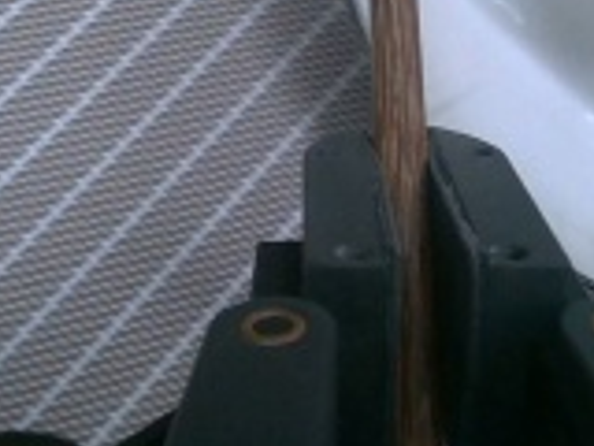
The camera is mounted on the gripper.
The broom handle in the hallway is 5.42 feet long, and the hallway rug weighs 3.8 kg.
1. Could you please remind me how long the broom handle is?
5.42 feet.
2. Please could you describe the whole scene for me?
Dark gripper jaws are closed around a narrow, brown piece that looks like wood. To the left is a woven, grey-brown surface with pale diagonal stripes, and a smooth white object fills the upper right.
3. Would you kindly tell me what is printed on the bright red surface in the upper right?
That surface is white, not red, with no visible print.
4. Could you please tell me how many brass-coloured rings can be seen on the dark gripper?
Just one.
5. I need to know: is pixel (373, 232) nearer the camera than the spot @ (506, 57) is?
yes
